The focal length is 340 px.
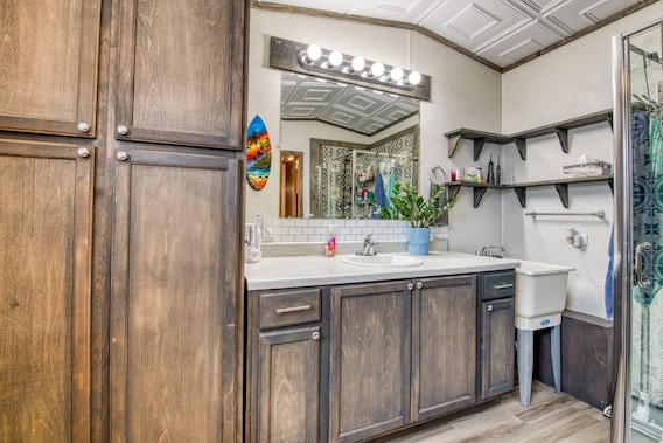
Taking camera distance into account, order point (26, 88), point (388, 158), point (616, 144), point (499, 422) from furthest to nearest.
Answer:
point (388, 158), point (499, 422), point (616, 144), point (26, 88)

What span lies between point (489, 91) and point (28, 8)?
3.02m

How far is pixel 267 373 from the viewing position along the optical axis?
56.2 inches

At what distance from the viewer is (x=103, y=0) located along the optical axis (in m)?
1.15

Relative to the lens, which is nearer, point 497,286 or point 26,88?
point 26,88

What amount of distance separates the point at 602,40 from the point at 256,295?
282 cm

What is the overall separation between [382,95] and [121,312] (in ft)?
6.79

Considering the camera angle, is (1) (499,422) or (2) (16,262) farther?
(1) (499,422)

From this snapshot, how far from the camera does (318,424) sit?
5.04ft

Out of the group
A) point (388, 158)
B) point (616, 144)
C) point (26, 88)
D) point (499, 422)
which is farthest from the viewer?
point (388, 158)

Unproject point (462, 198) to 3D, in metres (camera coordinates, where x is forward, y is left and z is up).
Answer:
(2.77, -1.09, 0.20)

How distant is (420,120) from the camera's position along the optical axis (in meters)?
2.57

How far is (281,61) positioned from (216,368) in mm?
1758

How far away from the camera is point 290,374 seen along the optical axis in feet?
4.82

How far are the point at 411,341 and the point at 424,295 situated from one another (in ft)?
0.80

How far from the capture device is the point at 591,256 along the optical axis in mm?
2367

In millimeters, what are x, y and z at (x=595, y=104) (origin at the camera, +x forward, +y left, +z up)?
(2322, -1865, 825)

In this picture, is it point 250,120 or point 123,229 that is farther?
point 250,120

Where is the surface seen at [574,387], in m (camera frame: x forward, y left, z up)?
(2.22, -1.59, -1.08)

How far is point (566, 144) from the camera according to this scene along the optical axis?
97.9 inches

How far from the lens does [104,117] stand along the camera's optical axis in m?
1.17

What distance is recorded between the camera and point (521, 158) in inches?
111

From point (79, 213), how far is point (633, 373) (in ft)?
7.77
